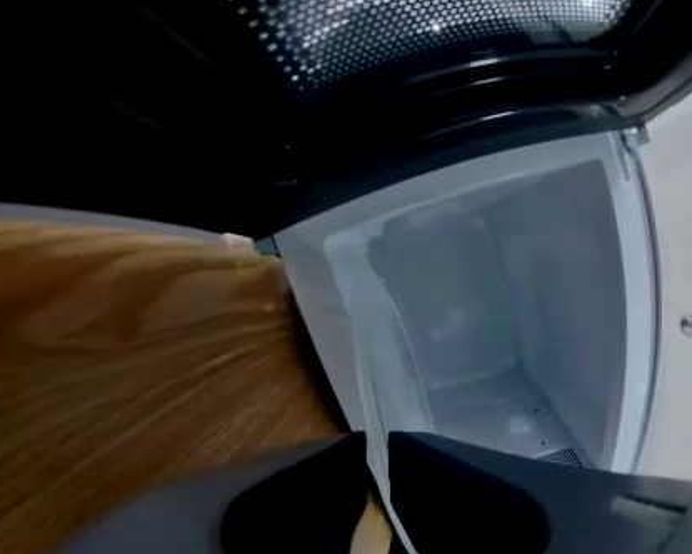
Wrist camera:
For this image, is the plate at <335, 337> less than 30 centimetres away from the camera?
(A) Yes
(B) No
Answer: (A)
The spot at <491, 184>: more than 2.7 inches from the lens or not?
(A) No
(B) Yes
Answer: (B)
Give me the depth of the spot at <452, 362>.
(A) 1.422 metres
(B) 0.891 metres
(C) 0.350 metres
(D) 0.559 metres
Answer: (C)
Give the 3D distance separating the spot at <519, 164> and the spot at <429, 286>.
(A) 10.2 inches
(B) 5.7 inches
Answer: (A)
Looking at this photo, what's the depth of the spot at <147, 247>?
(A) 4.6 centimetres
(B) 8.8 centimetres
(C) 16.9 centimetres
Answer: (B)
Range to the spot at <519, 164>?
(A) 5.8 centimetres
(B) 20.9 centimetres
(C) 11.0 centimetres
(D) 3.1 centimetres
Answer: (C)
